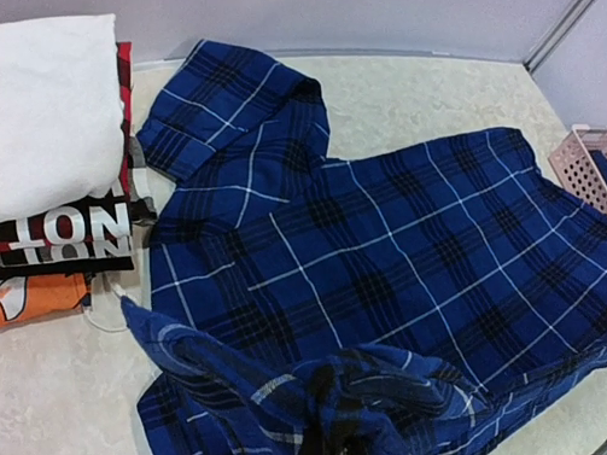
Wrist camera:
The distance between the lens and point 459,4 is 60.0 centimetres.
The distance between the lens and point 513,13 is 64.7 centimetres.
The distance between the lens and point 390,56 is 64.7 centimetres.
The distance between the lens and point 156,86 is 50.8 centimetres.
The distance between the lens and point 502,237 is 52.2 centimetres.
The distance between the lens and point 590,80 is 68.1 centimetres.
